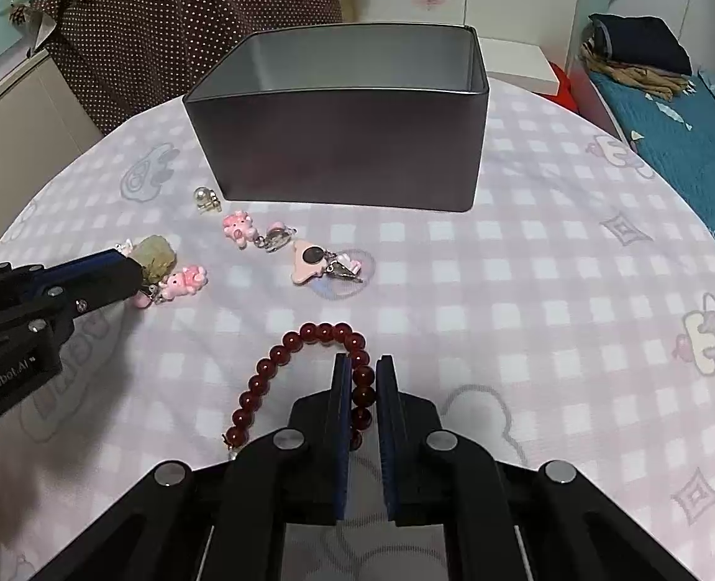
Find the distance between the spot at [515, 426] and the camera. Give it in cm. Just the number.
12.9
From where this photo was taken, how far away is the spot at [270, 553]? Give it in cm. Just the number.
4.7
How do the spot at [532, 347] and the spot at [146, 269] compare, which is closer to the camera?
spot at [532, 347]
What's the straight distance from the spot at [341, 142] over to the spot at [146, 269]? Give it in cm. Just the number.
11.7
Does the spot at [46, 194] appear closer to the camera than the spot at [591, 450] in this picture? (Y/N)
N
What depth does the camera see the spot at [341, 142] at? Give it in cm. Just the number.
16.5
